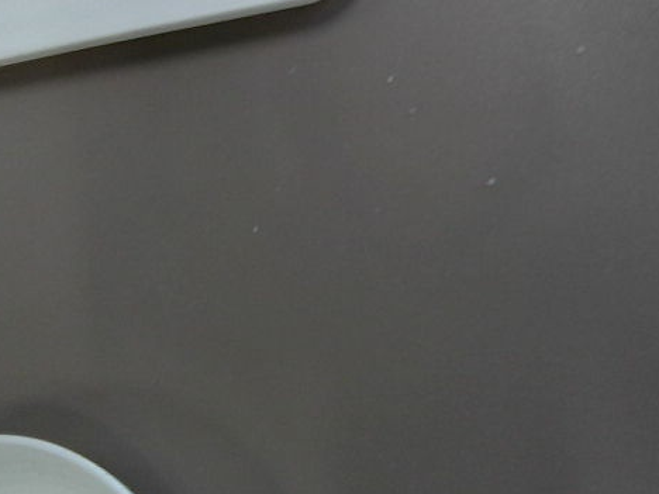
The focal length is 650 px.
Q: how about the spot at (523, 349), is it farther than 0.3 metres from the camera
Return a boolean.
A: False
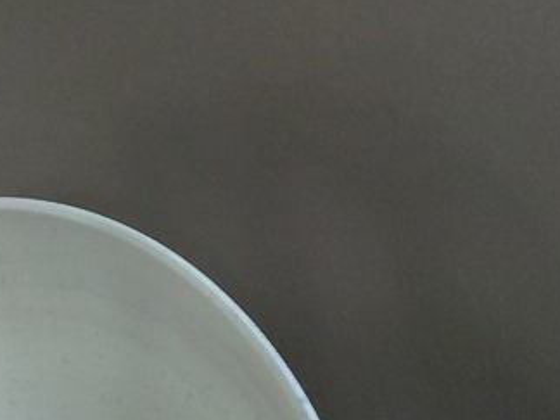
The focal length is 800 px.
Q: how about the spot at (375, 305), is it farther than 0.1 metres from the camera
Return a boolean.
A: True
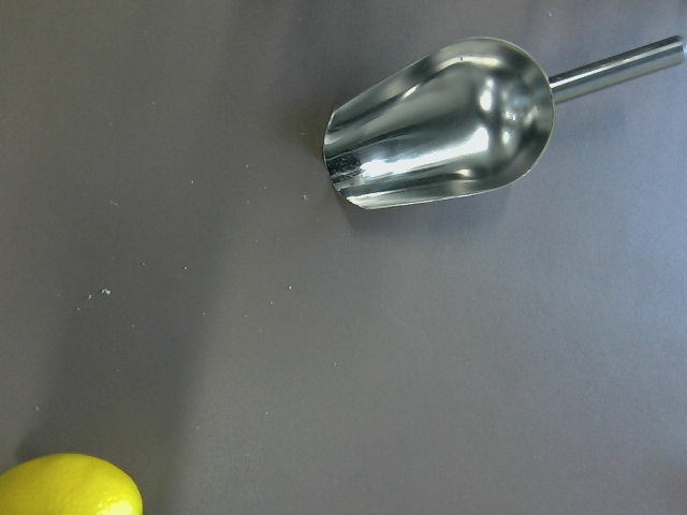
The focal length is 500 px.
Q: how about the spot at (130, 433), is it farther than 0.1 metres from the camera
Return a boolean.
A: True
